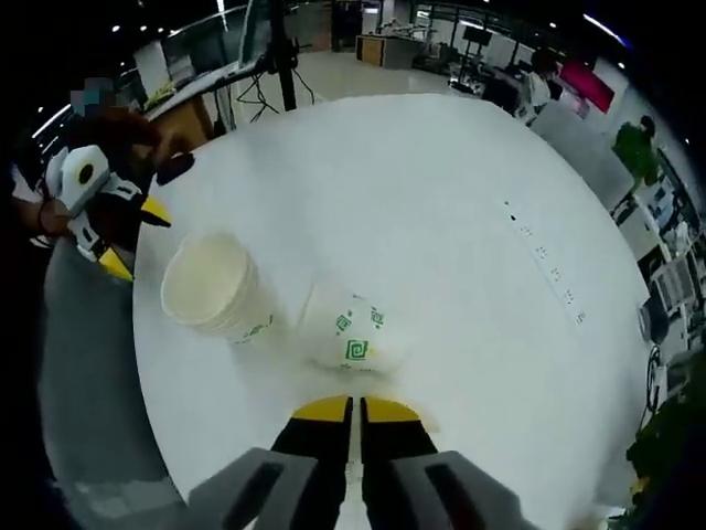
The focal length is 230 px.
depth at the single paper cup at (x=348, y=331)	16.6 centimetres
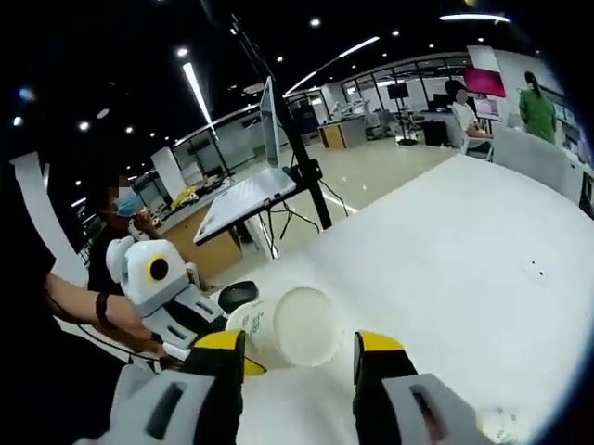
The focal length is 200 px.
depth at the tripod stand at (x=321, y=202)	61.0 centimetres
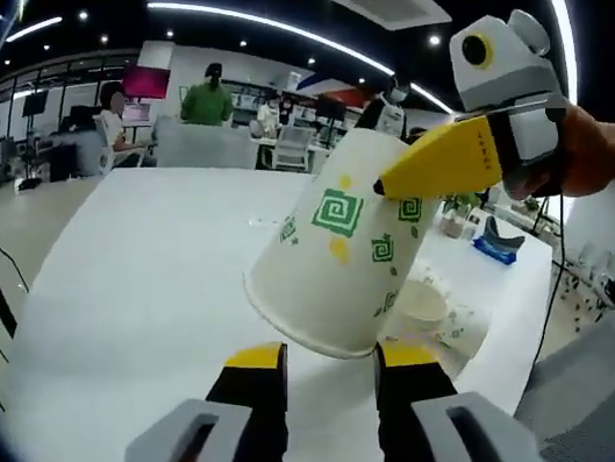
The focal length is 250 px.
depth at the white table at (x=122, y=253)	34.0 centimetres
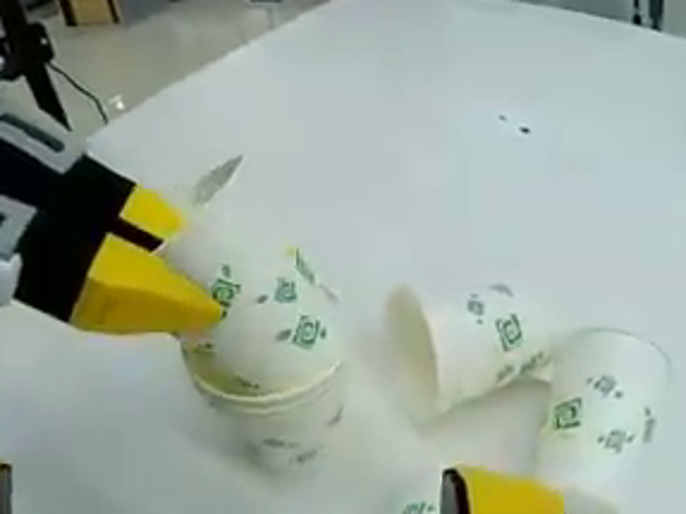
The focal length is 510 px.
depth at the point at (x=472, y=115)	55.3 centimetres
